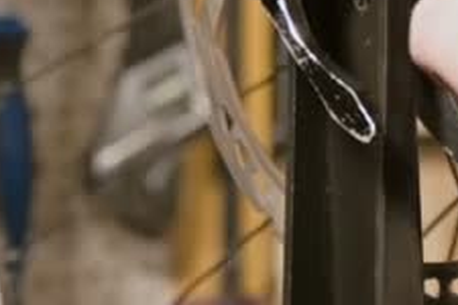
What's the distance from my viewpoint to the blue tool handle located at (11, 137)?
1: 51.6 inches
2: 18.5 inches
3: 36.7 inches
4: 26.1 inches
3: 36.7 inches
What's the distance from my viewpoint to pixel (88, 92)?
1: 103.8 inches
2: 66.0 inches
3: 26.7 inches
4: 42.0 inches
4: 42.0 inches
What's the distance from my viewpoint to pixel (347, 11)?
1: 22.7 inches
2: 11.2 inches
1: 22.7 inches
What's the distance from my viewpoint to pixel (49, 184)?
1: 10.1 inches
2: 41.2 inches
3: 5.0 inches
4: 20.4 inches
2: 41.2 inches
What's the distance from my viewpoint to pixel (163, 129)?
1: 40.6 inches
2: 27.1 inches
1: 40.6 inches
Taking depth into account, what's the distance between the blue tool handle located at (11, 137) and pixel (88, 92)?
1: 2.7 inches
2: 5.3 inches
2: 5.3 inches
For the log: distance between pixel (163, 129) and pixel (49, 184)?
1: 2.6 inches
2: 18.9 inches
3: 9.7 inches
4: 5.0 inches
1: 2.6 inches
